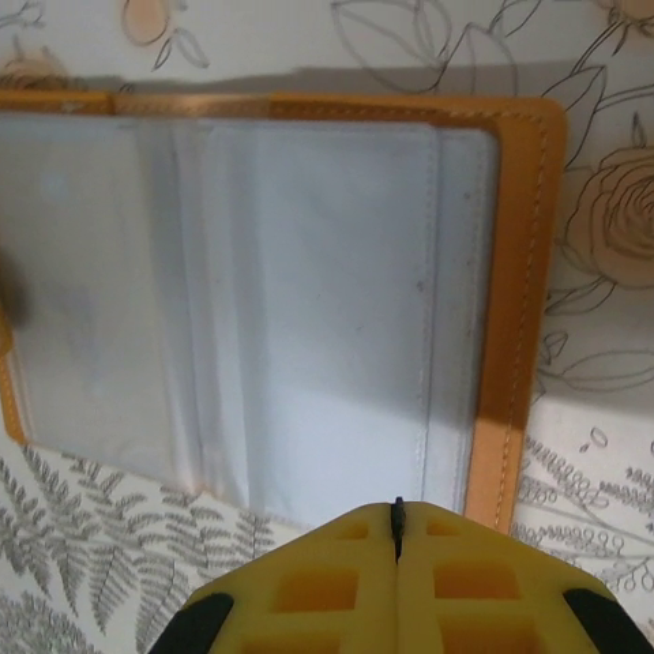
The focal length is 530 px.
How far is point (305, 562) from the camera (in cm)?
7.2
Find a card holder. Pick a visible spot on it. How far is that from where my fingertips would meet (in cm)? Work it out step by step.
Where the fingertips would meet: pixel (396, 529), depth ≈ 9.3 cm
Card holder: pixel (259, 314), depth ≈ 11.9 cm
Ahead = object depth - fingertip depth = 11.9 - 9.3 = 2.6 cm
Right of the fingertips ≈ -3.0 cm
Down from the fingertips ≈ -3.8 cm
Distance = √(ahead² + right² + down²) = √(2.6² + (-3.0)² + (-3.8)²) = 5.5 cm
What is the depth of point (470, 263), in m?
0.099
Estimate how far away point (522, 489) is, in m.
0.122
